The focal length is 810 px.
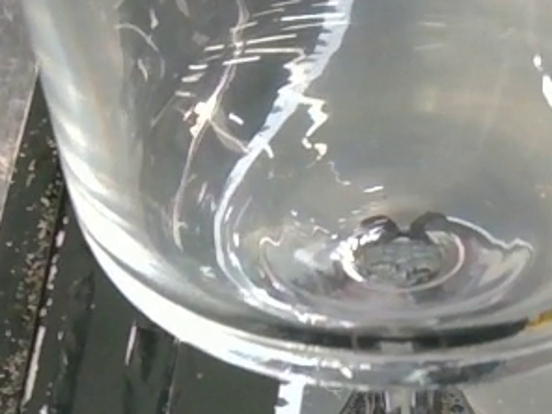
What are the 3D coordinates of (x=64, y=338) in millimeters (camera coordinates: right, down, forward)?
(-90, 58, 369)

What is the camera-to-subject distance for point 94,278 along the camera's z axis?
37.9 centimetres

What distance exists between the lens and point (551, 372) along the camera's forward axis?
0.47 meters

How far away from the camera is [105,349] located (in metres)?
0.38

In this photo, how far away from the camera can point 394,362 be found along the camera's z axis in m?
0.07

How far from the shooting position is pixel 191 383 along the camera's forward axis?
1.265 ft

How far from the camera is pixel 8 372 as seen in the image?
0.36 meters

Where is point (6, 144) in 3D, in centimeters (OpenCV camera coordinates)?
(-11.2, -2.5, 37.5)

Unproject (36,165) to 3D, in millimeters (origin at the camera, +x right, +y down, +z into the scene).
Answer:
(-102, -17, 379)

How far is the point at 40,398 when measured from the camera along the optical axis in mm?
361

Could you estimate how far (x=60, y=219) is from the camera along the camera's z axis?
14.96 inches

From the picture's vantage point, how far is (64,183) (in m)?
0.38
